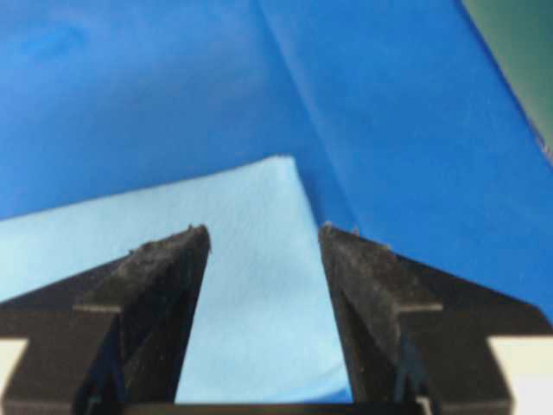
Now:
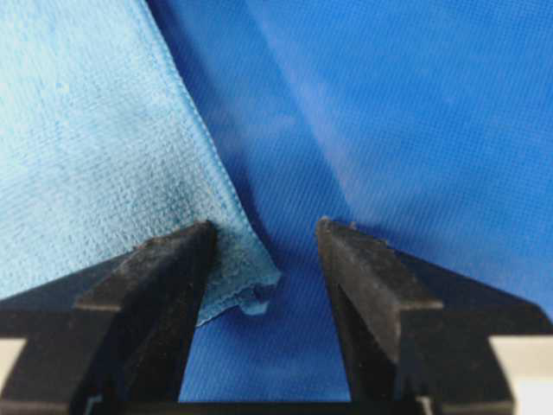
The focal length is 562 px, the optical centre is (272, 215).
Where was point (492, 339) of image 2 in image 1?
on the gripper
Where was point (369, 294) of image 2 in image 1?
on the gripper
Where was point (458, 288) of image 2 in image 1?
on the gripper
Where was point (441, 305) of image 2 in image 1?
on the gripper
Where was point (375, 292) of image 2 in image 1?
on the gripper
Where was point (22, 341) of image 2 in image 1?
on the gripper
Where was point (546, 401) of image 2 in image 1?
on the gripper
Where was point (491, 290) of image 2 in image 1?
on the gripper
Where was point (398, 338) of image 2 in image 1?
on the gripper
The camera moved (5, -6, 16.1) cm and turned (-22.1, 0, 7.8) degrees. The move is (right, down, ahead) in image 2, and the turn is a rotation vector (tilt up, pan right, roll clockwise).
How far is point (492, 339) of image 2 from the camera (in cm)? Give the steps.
Same point in image 1: it moves with the camera, so can't triangulate
Estimated depth ≈ 7.8 cm
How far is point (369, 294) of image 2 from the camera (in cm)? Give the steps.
Same point in image 1: it moves with the camera, so can't triangulate
Estimated depth ≈ 10.2 cm
